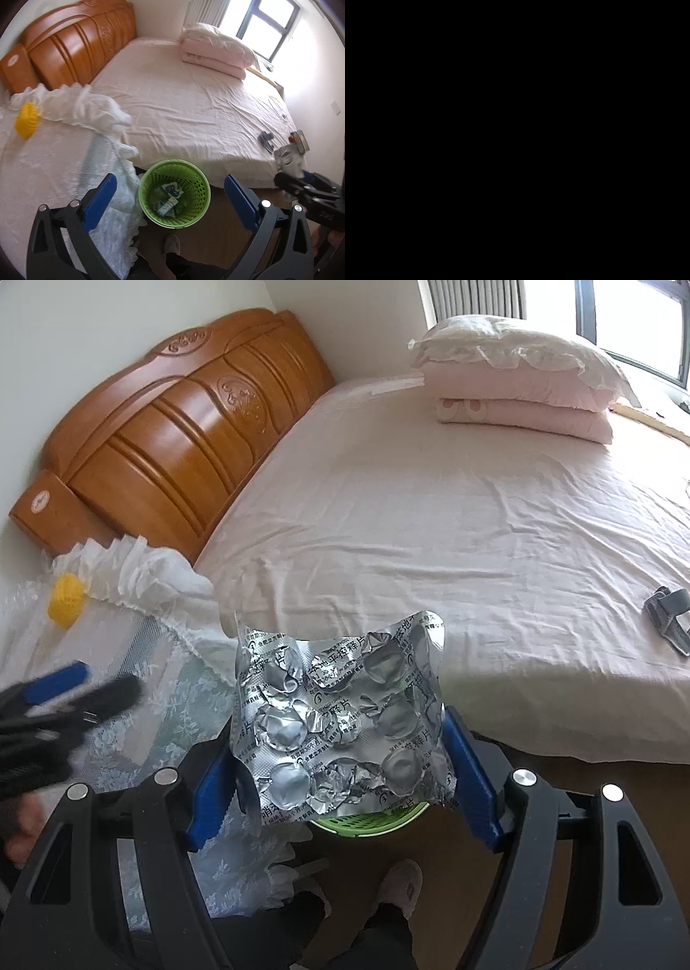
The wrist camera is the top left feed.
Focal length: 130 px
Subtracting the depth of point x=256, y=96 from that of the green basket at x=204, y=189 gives -483 mm.
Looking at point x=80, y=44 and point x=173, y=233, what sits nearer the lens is point x=80, y=44.
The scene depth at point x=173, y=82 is 811 mm.
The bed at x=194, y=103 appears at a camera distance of 745 mm.
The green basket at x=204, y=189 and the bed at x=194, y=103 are 480 mm apart.
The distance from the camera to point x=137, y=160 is 554 mm.
